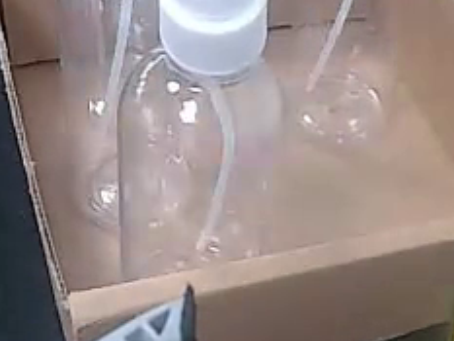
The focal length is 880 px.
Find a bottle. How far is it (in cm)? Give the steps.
Location: (201, 100)
Edges: (133, 73), (271, 73)
Size in pixels = 271 - 133 = 138 px
Real size ≈ 3.4 cm
Distance from the camera = focal length * real size / size in pixels = 880 * 3.4 / 138 = 21.7 cm
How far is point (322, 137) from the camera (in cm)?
33.0
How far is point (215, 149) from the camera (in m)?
0.21
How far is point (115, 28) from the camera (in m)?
0.24
